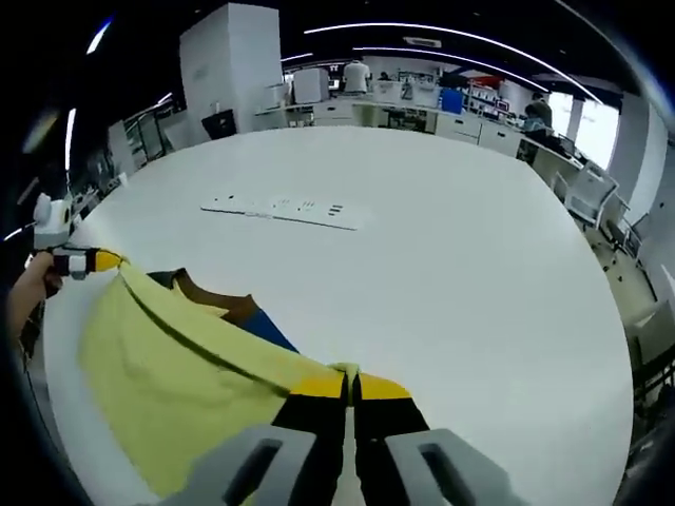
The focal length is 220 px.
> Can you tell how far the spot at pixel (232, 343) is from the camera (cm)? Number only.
14.2
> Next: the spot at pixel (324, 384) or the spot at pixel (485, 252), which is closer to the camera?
spot at pixel (324, 384)
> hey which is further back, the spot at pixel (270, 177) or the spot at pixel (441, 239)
spot at pixel (270, 177)
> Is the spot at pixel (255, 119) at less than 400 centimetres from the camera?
yes
